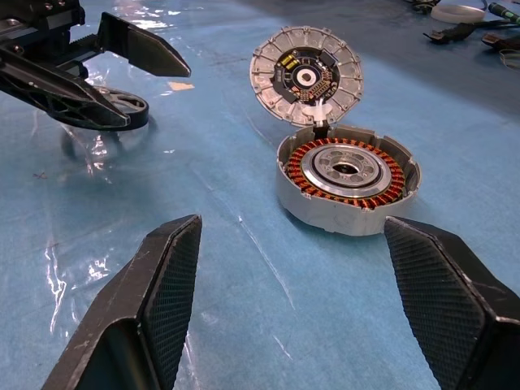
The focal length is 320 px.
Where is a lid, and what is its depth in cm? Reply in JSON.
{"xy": [305, 73], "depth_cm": 25.1}
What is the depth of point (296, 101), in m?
0.246
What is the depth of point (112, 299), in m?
0.064
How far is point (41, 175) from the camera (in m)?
0.242
